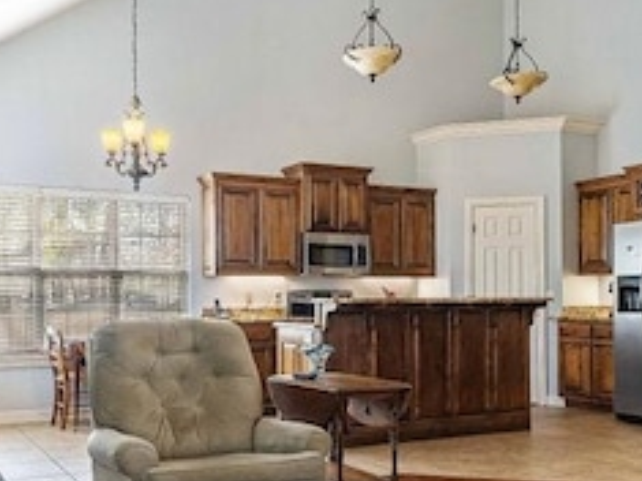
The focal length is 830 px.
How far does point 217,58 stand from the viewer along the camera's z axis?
843 cm

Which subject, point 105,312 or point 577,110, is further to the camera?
point 577,110

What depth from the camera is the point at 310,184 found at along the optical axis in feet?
27.3

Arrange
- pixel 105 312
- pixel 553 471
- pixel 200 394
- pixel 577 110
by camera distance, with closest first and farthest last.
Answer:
pixel 200 394
pixel 553 471
pixel 105 312
pixel 577 110

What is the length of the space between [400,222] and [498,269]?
116 cm

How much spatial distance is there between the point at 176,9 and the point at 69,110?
1493 millimetres

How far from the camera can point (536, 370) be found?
9032mm

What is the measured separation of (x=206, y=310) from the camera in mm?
8133

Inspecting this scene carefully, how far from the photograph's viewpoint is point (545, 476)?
5128mm

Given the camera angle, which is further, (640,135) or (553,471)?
(640,135)

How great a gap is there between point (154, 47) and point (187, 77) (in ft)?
1.38

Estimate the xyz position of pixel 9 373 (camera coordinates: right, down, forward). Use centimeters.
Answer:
(-288, 123, 733)

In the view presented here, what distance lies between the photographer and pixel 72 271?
7.64 metres

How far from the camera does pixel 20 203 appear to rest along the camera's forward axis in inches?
293

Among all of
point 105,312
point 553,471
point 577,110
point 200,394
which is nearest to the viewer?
point 200,394

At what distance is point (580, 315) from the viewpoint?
344 inches

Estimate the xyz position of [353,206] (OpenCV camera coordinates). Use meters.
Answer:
(0.31, -0.33, 8.61)

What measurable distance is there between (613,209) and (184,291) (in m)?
4.38

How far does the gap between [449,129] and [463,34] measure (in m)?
1.44

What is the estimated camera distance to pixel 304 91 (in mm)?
8926

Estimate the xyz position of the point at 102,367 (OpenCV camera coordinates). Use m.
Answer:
(-0.93, 0.54, 3.39)

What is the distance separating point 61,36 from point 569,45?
5.51m

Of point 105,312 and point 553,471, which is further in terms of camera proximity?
point 105,312
